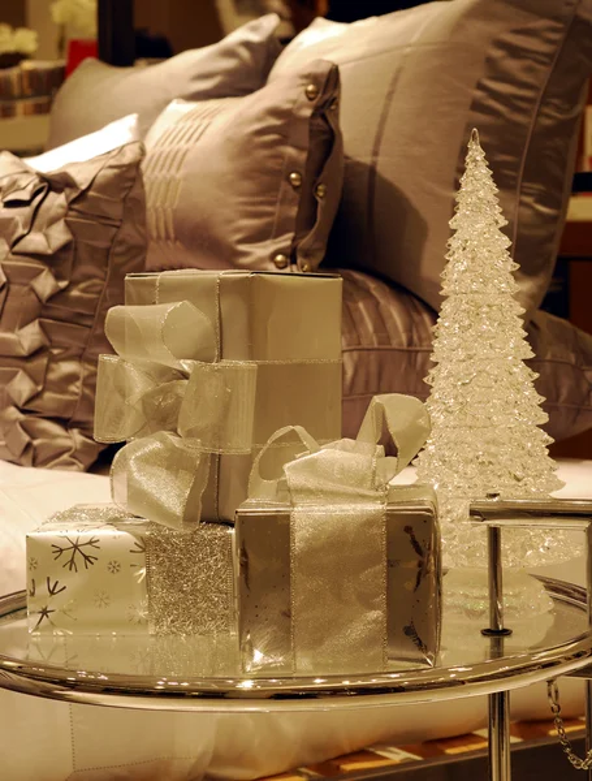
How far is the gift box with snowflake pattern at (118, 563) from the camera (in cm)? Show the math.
Edges: (27, 568), (233, 572)
Real size ≈ 17.1 cm
Apparent size = √((233 − 27)² + (572 − 568)²) = 206 px
Focal length ≈ 2070 px
Depth = focal length × real size ÷ apparent size = 2070 × 17.1 ÷ 206 = 171.8 cm
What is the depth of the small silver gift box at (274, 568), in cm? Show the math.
Edges: (236, 578), (440, 578)
Real size ≈ 16.0 cm
Apparent size = 440 − 236 = 204 px
Depth = focal length × real size ÷ apparent size = 2070 × 16.0 ÷ 204 = 162.4 cm
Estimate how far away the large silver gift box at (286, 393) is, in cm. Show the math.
Edges: (231, 272), (231, 523)
Real size ≈ 21.3 cm
Apparent size = 523 − 272 = 251 px
Depth = focal length × real size ÷ apparent size = 2070 × 21.3 ÷ 251 = 175.7 cm
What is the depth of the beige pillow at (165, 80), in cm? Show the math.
Edges: (50, 112), (277, 57)
Real size ≈ 37.2 cm
Apparent size = √((277 − 50)² + (112 − 57)²) = 234 px
Depth = focal length × real size ÷ apparent size = 2070 × 37.2 ÷ 234 = 329.1 cm
